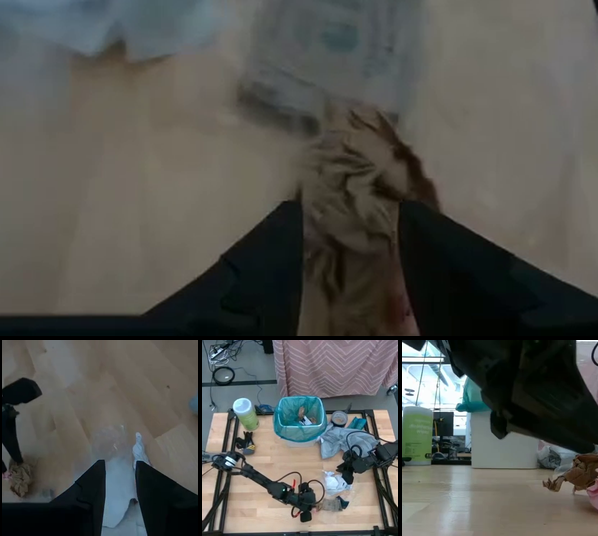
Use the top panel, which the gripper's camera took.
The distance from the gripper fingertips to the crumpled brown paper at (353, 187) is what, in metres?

0.026

